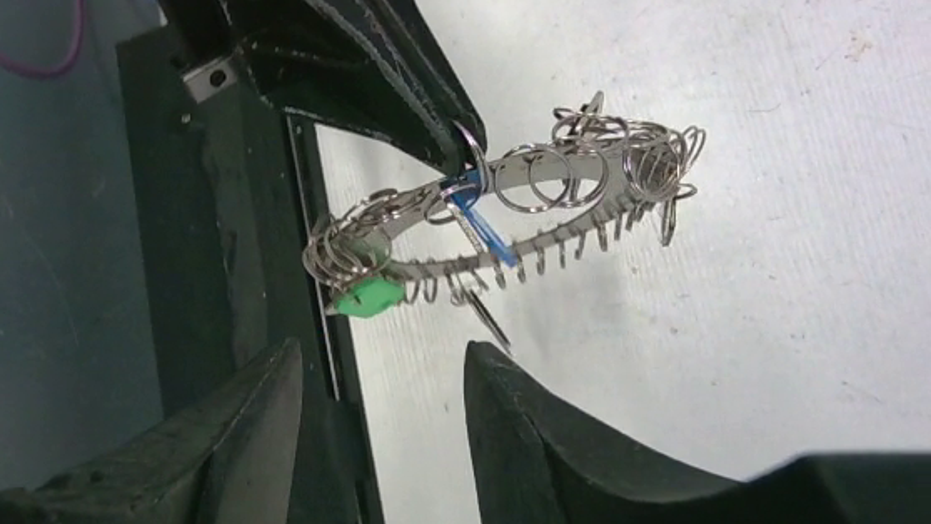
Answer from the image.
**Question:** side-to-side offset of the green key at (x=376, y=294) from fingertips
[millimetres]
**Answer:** left 3 millimeters

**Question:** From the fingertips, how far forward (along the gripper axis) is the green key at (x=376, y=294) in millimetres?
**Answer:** approximately 48 millimeters

